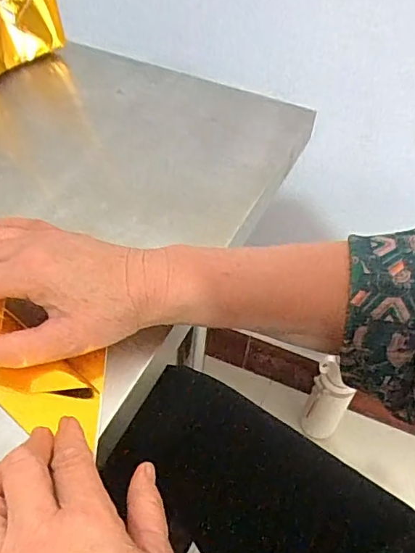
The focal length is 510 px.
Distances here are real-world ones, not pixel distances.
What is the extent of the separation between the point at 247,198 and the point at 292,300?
15.9 cm

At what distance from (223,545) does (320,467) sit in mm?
127

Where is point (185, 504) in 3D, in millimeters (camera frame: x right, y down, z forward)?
(-23, 232, 482)

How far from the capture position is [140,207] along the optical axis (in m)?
0.449

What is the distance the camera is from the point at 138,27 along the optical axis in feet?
3.325

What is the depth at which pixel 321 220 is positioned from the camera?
0.898m

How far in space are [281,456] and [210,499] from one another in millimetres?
85

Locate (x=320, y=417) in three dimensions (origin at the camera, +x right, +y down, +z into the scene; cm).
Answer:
(24.1, 30.4, 105.9)

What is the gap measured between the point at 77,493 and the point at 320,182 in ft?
2.332

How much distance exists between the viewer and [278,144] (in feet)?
1.761

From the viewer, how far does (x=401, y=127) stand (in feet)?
2.617

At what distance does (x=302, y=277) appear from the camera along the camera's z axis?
34.0cm

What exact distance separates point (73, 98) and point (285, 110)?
0.701 feet

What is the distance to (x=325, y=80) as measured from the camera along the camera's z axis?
2.722 feet

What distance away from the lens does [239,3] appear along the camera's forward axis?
835 millimetres

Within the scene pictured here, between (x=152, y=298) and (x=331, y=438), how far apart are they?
2.835 ft

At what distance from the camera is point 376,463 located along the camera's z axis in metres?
1.035

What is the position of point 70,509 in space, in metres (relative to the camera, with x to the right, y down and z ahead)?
(-0.063, 0.106, 0.215)
